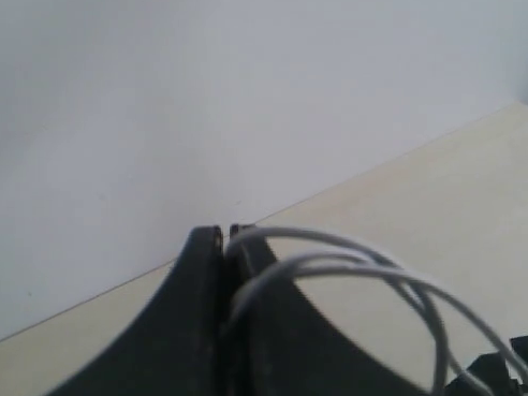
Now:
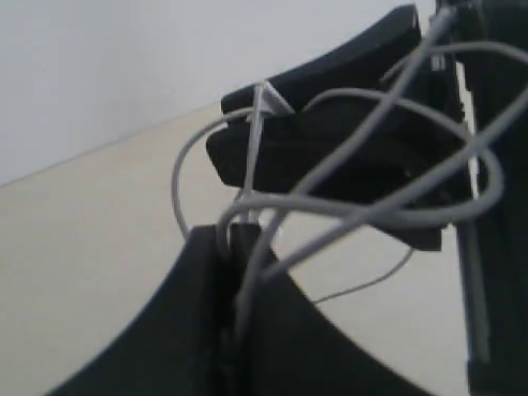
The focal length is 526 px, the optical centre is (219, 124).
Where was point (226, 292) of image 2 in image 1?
on the gripper
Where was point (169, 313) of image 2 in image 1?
on the gripper
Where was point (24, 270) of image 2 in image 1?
out of view
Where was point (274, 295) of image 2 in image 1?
on the gripper
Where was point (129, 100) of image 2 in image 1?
[178, 218]
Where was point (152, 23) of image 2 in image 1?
[201, 144]
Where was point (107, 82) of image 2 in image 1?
[157, 203]
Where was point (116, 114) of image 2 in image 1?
[165, 233]
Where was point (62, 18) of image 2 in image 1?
[114, 148]
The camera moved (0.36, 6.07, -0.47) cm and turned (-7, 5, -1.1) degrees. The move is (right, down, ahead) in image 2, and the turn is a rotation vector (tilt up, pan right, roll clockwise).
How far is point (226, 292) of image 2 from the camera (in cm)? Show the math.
In image 1: it moves with the camera, so can't triangulate
Depth by eye ≈ 10.4 cm
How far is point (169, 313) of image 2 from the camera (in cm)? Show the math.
In image 1: it moves with the camera, so can't triangulate
Depth by eye ≈ 8.0 cm
